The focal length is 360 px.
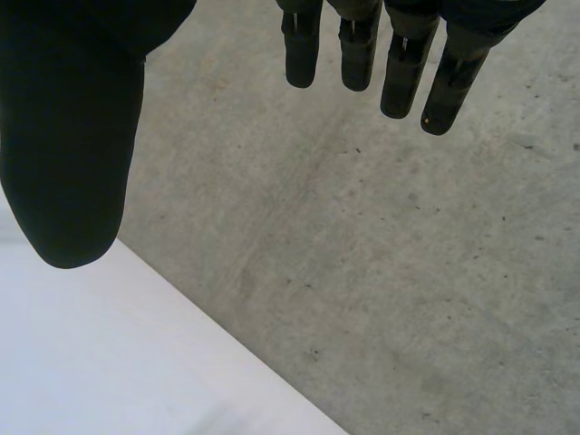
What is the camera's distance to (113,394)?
1.371ft

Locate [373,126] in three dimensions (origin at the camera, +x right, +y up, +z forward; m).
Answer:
(0.159, 0.161, 0.651)

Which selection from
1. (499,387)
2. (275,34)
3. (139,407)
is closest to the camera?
(139,407)

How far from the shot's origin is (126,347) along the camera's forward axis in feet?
1.654

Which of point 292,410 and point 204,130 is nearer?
point 292,410

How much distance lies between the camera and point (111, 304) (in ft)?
1.897

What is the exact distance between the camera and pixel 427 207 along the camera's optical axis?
2.001 feet

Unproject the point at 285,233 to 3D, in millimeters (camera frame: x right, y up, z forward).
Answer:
(-3, -36, 683)

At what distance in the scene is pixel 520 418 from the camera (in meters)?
0.542

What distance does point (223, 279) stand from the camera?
71.2 cm

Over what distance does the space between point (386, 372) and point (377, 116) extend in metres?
0.452

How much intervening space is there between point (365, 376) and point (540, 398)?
0.260 meters

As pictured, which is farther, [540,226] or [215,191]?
[215,191]

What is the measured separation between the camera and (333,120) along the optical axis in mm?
676

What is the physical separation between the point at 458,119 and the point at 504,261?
0.813 ft

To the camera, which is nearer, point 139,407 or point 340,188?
point 139,407

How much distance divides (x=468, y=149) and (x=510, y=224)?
0.456 ft

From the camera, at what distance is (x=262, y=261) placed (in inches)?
27.24

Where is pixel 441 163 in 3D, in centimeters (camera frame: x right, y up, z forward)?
(26.5, 8.7, 61.0)

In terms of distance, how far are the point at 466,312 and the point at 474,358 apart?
73 mm

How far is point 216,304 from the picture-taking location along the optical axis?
2.338 ft

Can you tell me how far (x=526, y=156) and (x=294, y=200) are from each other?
396 mm

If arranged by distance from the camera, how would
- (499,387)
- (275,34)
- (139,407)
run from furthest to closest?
(275,34), (499,387), (139,407)
